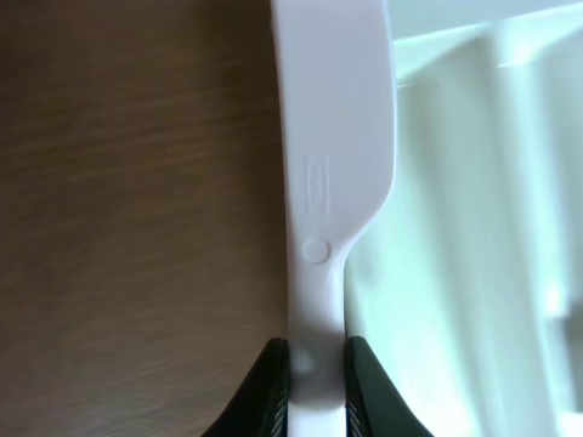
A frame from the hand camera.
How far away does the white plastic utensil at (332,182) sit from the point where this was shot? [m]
0.080 meters

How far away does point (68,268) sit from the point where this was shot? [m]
0.209 meters

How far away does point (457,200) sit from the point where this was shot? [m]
0.210 meters

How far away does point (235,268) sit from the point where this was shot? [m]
0.213 meters

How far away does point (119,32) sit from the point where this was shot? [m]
0.199 meters

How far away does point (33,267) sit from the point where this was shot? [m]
0.208 meters

